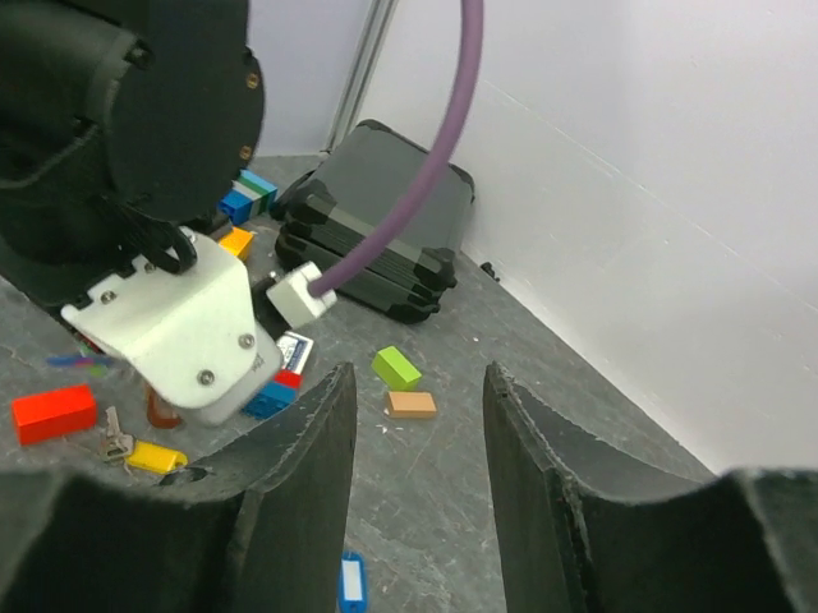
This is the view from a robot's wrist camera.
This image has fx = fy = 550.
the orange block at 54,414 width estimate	3.4 cm
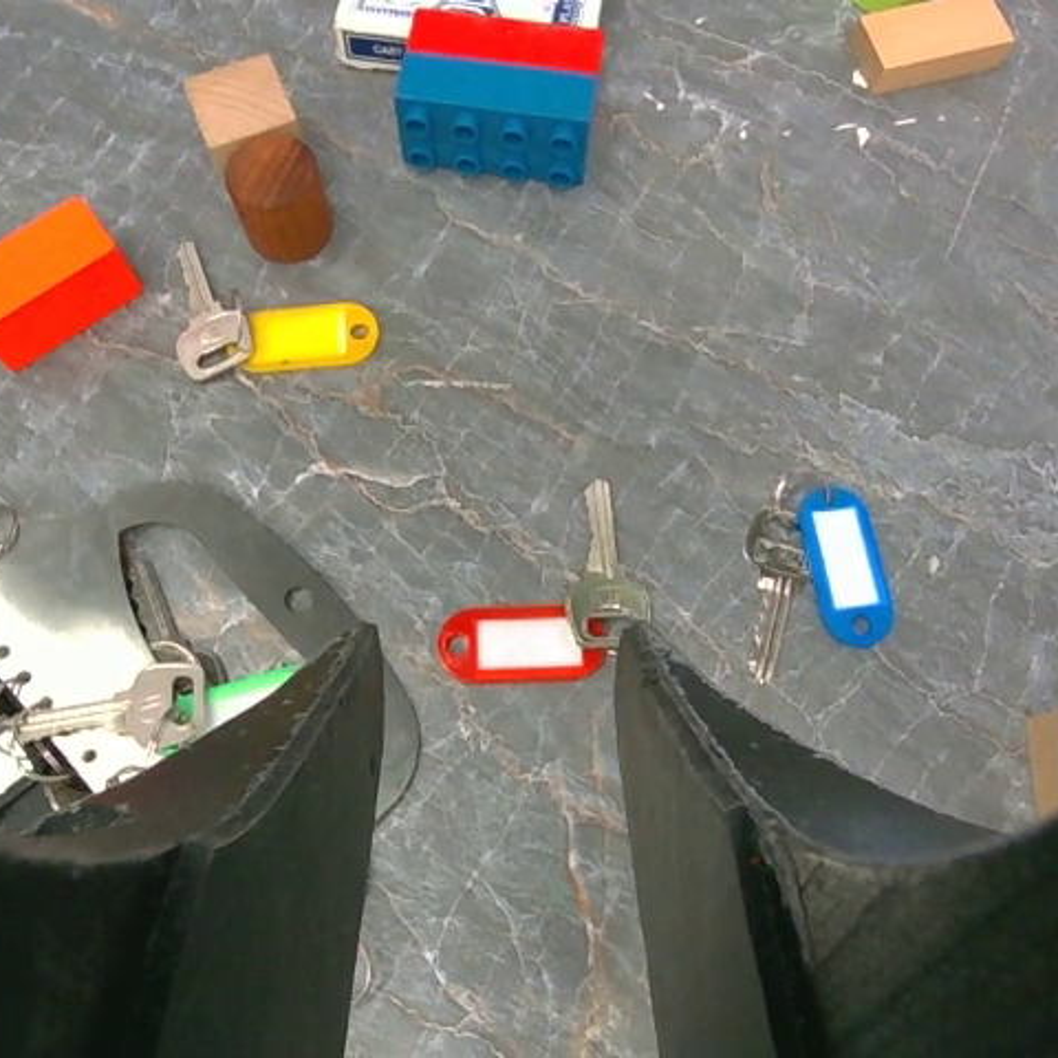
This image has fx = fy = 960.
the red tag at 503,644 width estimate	2.2 cm
